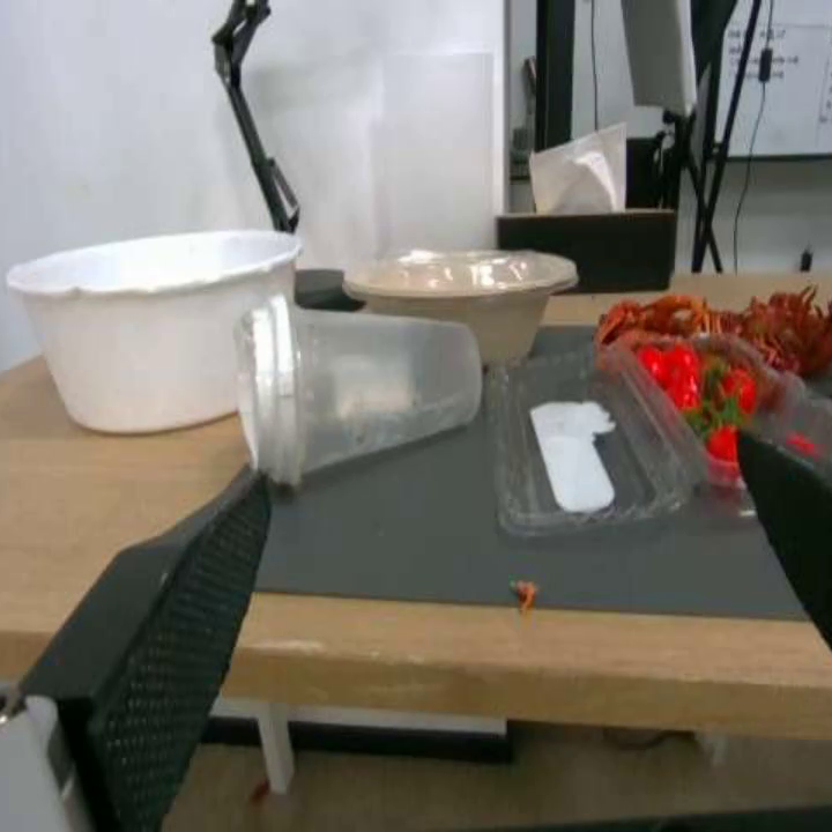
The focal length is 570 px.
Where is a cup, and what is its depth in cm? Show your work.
Location: (335, 385)
Edges: (240, 406), (463, 326)
Size in the image = √((463 − 240)² + (406 − 326)²) = 237 px
Actual size ≈ 15.7 cm
Depth = focal length × actual size / size in the image = 570 × 15.7 / 237 = 37.8 cm
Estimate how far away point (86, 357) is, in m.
0.41
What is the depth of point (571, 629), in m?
0.25
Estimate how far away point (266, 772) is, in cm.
117.3
